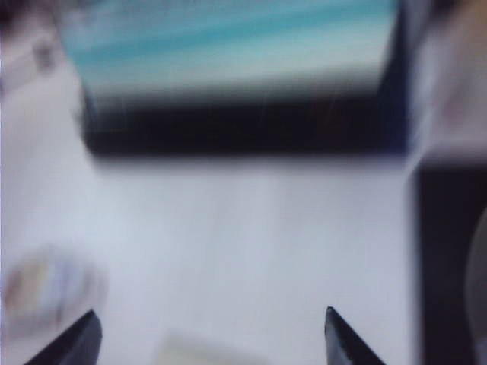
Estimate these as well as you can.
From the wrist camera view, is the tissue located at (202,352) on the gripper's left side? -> yes
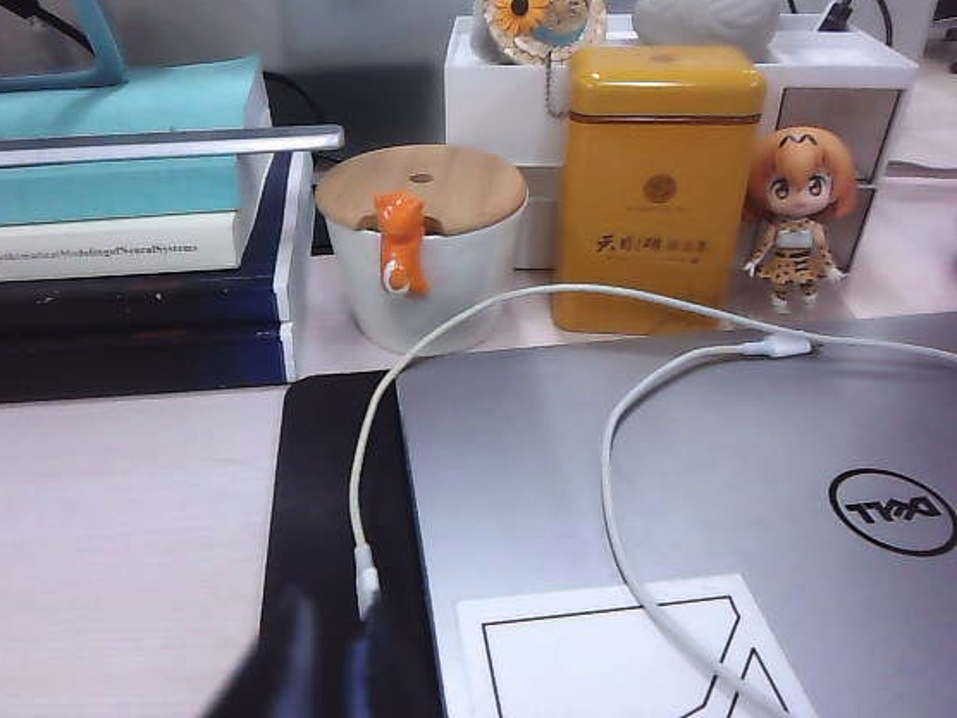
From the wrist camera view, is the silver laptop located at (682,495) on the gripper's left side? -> no
